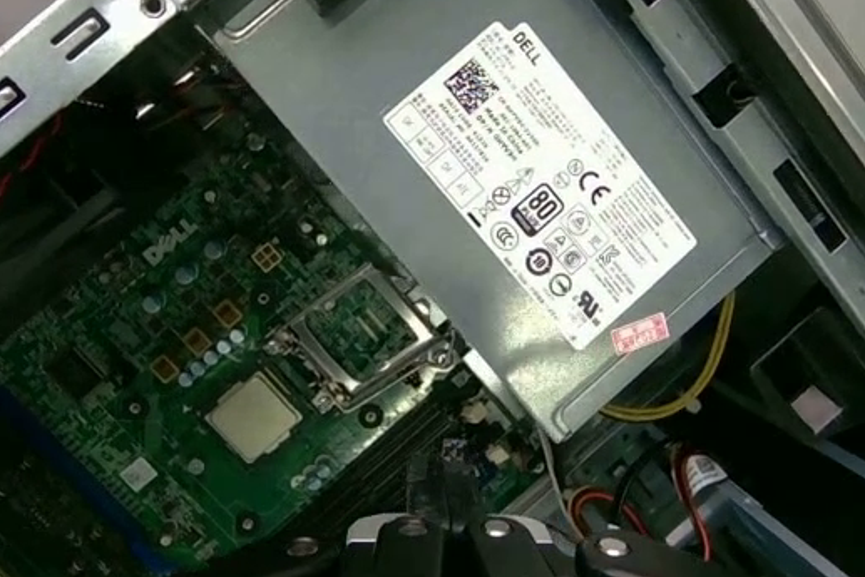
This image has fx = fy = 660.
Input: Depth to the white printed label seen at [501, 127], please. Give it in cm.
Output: 16 cm.
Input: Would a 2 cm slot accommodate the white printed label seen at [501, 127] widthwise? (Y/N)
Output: N
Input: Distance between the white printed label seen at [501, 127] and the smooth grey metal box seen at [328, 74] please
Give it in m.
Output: Estimated: 0.04 m.
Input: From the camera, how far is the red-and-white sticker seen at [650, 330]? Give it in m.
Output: Around 0.17 m.
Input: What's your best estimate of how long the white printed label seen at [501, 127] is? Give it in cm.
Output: Roughly 8 cm at its longest.
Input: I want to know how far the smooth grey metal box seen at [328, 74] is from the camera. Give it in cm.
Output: Around 16 cm.
